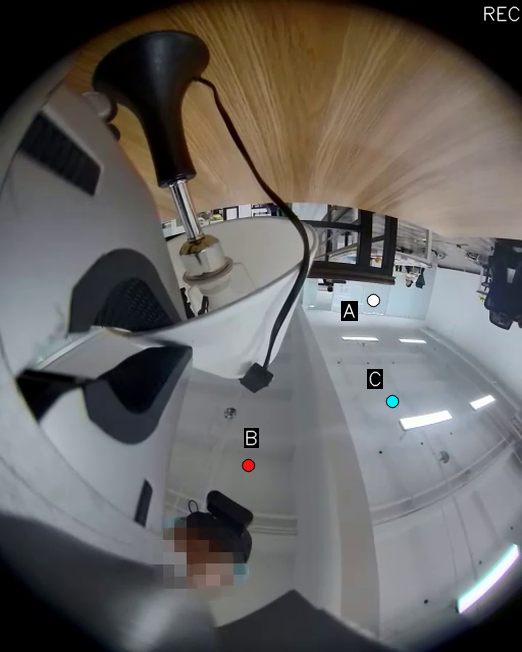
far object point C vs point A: Point A
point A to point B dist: 6.58 m
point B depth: 2.00 m
